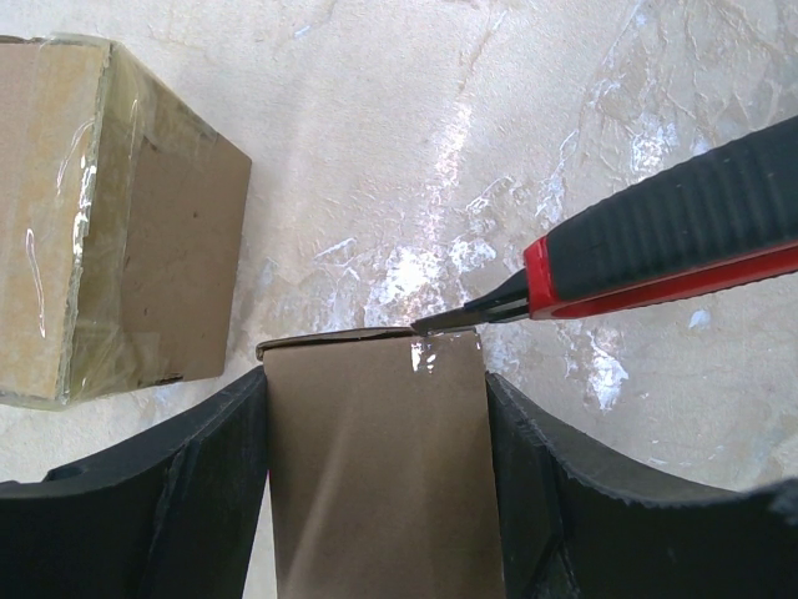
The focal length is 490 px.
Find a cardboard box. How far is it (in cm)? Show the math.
Position in the image: (122, 192)
Opposite edges: (125, 50), (125, 389)
Span in pixels = 389 - 50 = 339 px
Physical span ≈ 11.1 cm
Depth = focal length * physical span / span in pixels = 490 * 11.1 / 339 = 16.0 cm
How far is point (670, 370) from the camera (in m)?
0.213
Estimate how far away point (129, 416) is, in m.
0.246
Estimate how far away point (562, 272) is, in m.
0.082
